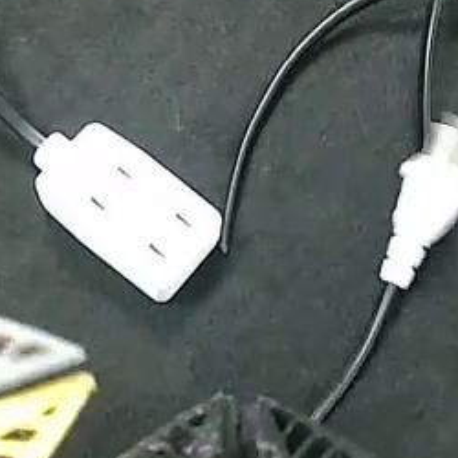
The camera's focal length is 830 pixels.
1. For my lab report, what is the width of the white plug located at (103, 187) in cm?
3
2. Depth of the white plug located at (103, 187) from the viewer in cm?
24
3. How much length does the white plug located at (103, 187) have in cm?
6
